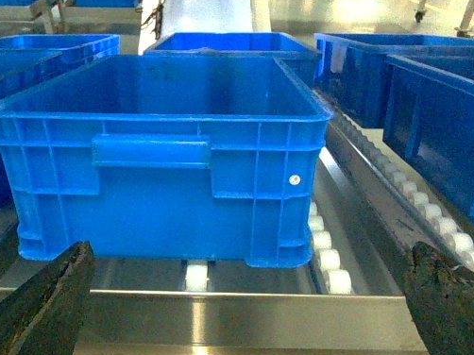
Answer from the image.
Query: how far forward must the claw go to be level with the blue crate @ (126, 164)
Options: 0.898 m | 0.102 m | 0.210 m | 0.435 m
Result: 0.210 m
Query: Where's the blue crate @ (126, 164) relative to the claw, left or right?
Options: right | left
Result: left
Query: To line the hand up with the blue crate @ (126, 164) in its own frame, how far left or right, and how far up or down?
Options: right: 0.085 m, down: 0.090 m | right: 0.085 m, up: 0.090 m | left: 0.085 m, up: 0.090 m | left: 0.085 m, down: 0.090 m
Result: left: 0.085 m, down: 0.090 m
